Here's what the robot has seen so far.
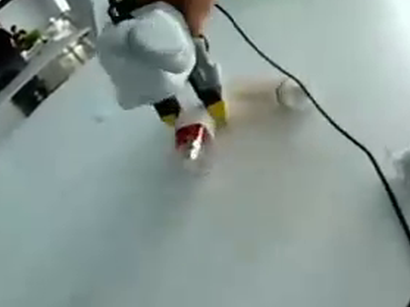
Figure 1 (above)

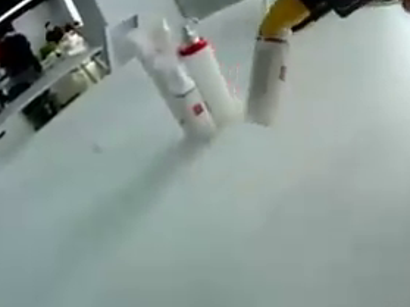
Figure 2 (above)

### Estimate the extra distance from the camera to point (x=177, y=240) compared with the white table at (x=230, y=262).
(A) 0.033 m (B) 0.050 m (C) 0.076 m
(B) 0.050 m

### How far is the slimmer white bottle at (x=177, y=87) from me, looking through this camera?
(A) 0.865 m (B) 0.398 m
(B) 0.398 m

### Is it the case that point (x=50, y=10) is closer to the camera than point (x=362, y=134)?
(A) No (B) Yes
(A) No

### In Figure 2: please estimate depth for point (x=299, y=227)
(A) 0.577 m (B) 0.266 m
(B) 0.266 m

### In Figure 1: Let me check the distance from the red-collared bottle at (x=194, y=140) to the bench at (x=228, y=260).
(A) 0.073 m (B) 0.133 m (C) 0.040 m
(B) 0.133 m

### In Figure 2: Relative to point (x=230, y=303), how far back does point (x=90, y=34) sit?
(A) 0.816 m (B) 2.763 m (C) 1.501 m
(B) 2.763 m

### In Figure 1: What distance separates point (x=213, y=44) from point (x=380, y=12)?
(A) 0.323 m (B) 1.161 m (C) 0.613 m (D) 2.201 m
(A) 0.323 m

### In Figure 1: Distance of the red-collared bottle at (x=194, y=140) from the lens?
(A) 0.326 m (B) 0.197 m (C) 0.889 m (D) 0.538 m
(A) 0.326 m

